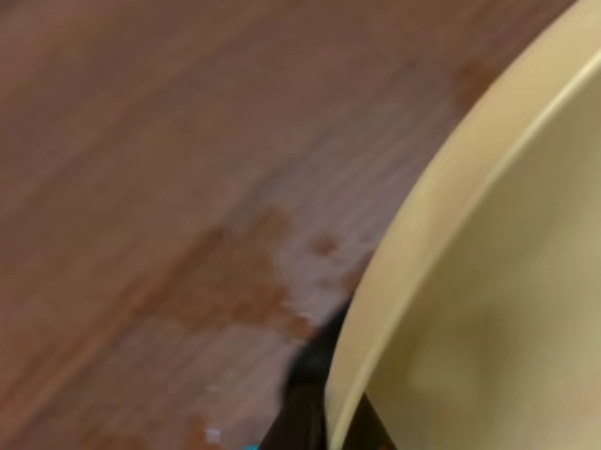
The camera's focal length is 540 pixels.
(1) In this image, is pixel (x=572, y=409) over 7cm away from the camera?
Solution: Yes
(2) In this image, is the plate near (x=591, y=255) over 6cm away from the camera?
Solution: Yes
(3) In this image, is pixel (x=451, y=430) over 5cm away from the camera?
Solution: Yes
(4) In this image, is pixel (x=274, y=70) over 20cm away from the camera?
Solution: Yes
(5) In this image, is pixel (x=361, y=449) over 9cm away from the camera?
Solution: No
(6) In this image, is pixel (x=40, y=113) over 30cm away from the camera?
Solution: Yes
